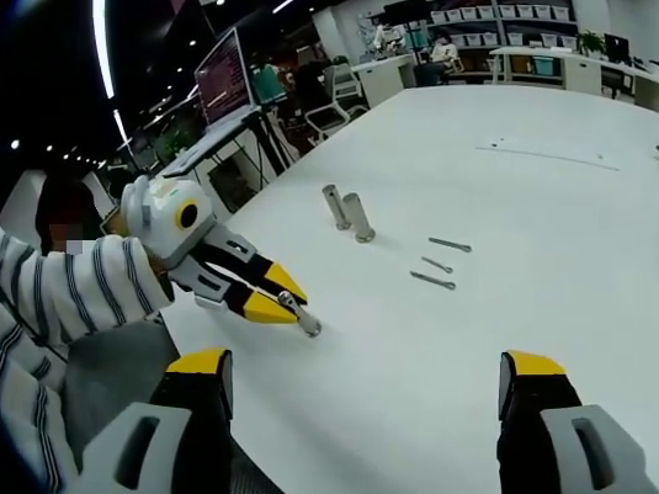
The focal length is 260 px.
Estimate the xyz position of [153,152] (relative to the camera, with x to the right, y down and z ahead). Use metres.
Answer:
(-3.339, -1.714, 3.837)

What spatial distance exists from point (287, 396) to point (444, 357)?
14.9 cm

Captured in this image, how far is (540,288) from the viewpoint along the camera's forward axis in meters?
0.187

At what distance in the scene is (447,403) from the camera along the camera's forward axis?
0.161 m

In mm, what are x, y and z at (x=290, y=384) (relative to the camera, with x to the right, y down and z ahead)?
(-41, 135, 229)

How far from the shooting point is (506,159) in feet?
1.139

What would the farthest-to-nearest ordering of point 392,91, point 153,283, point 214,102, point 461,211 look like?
point 392,91
point 214,102
point 461,211
point 153,283

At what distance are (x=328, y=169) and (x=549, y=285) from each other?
48.1 cm

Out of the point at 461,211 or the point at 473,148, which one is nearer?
the point at 461,211

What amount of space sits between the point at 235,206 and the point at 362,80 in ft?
7.489

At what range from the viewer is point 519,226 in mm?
249

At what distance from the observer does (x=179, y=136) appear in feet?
8.317

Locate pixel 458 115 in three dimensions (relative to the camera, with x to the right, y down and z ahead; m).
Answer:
(0.326, -0.341, 0.551)

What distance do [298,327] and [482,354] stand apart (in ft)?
0.620

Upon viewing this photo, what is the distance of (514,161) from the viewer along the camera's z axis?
13.16 inches

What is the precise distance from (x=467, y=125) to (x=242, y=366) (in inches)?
24.74

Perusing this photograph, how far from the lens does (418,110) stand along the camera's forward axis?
679mm

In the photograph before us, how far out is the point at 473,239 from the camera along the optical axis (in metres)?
0.266

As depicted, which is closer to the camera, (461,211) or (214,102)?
(461,211)

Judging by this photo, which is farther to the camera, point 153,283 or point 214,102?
point 214,102

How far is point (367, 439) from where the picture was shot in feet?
0.542

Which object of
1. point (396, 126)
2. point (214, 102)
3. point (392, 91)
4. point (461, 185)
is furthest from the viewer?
point (392, 91)

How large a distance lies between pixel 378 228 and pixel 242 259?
7.32 inches
